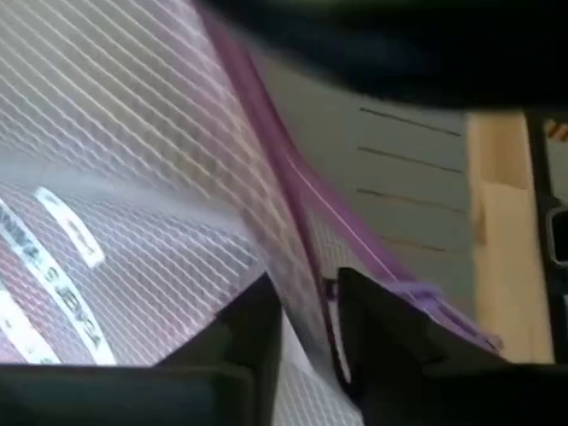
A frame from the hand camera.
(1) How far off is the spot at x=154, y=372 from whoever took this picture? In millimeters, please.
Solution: 34mm.
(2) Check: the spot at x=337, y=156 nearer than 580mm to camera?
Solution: Yes.
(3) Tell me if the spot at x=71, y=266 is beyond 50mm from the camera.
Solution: Yes.
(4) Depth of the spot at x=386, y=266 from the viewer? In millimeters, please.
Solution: 266mm.
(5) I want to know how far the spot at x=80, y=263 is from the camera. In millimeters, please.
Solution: 115mm.
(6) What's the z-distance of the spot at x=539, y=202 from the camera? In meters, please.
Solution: 0.328m.
